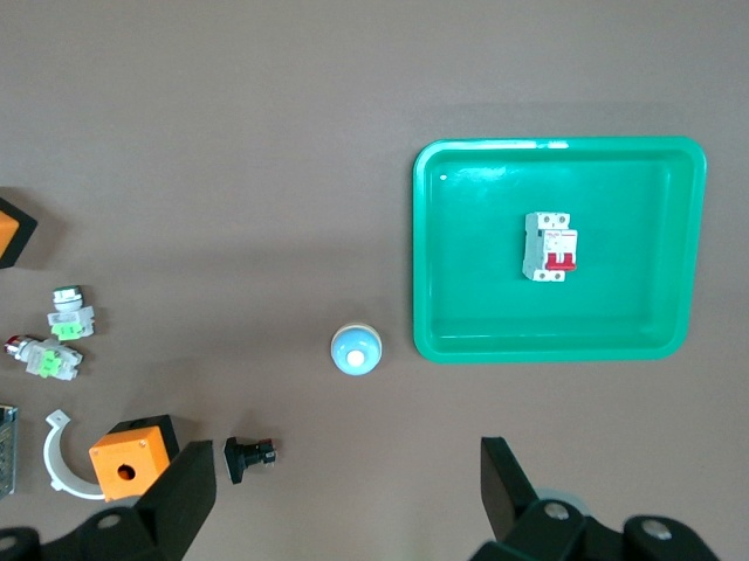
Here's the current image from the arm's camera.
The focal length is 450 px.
### 10 centimeters wide hole, the green tray at pixel 630,192 pass or not
True or false?
false

